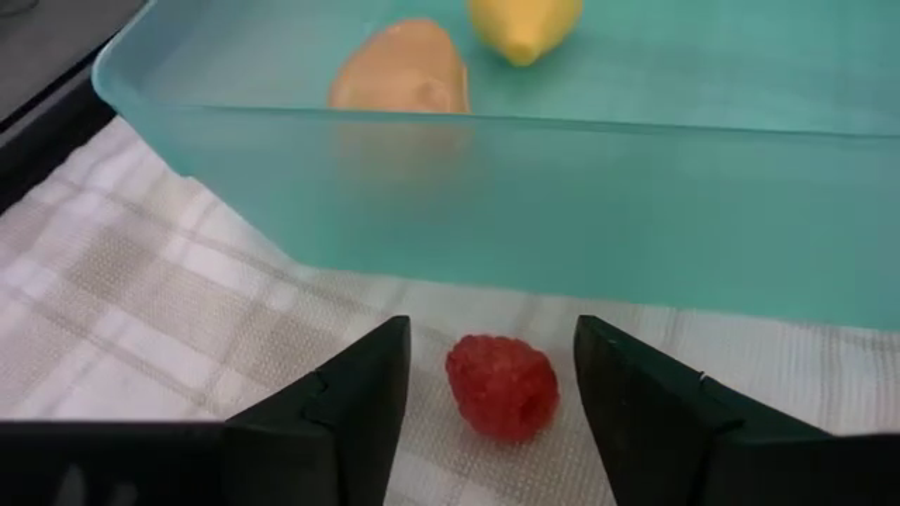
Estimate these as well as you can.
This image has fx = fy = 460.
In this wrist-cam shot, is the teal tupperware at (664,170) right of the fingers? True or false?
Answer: True.
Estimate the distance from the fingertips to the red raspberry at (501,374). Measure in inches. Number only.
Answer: 0.4
